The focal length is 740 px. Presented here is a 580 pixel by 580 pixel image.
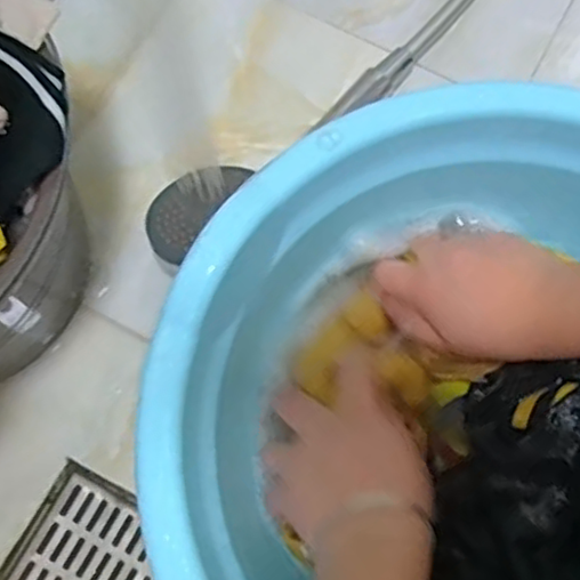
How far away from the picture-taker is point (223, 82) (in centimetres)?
61.1

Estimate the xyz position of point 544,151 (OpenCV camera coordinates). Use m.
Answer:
(0.153, -0.084, 0.436)

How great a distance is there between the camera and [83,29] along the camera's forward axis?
62.5 centimetres

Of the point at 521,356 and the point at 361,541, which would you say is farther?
the point at 521,356

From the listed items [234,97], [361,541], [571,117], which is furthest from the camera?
[234,97]

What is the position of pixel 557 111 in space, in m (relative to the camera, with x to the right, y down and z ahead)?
(0.155, -0.104, 0.419)

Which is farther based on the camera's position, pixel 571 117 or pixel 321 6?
pixel 321 6

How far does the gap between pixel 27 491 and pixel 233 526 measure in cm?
19.4

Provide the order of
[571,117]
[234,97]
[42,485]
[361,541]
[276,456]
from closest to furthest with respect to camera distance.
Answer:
[361,541] → [571,117] → [276,456] → [42,485] → [234,97]

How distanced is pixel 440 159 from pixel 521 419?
0.181 meters

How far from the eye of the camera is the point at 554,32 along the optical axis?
1.990ft

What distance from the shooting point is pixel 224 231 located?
1.298 feet

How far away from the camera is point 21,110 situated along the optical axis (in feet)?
1.349

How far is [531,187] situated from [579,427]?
0.157 metres

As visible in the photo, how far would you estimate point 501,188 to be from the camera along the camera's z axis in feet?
1.561

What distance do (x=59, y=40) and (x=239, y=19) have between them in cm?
14.7

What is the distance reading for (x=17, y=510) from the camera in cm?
52.5

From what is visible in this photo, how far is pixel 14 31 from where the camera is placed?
1.375ft

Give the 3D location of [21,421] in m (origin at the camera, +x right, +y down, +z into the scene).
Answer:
(-0.188, 0.093, 0.540)

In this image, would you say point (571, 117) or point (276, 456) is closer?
point (571, 117)

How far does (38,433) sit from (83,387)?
0.043 m

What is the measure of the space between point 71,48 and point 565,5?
0.413 metres

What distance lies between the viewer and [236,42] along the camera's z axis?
61.9cm
